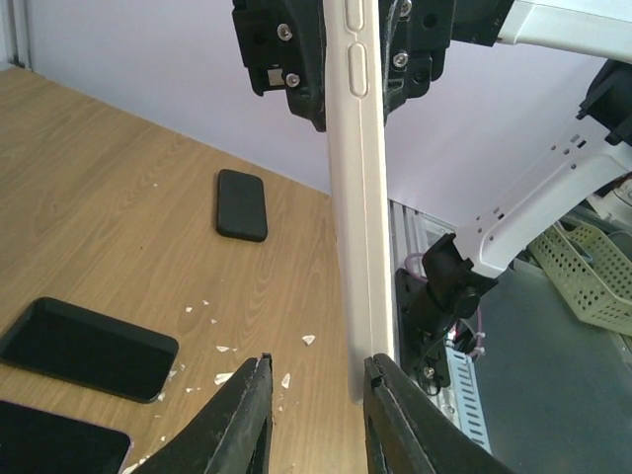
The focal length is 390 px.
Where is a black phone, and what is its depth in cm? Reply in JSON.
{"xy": [60, 340], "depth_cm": 36.0}
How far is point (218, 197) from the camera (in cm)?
59.2
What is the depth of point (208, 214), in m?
0.571
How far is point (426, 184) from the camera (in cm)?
78.5
